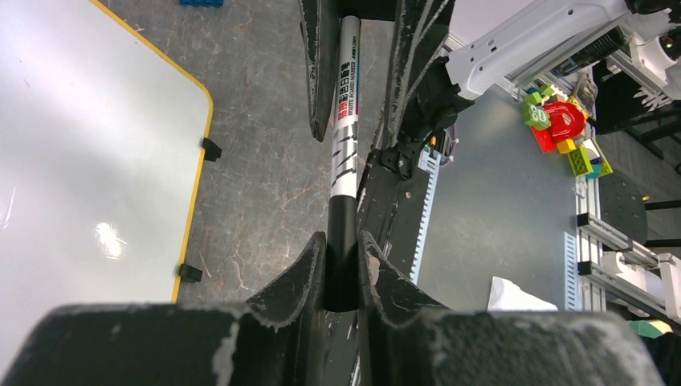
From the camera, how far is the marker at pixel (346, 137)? roughly 141 mm
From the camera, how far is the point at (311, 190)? roughly 507 mm
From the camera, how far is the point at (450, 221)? roughly 601 mm
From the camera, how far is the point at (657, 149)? roughly 2898 mm
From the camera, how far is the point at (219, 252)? roughly 426 mm
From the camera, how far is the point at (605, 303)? roughly 718 mm
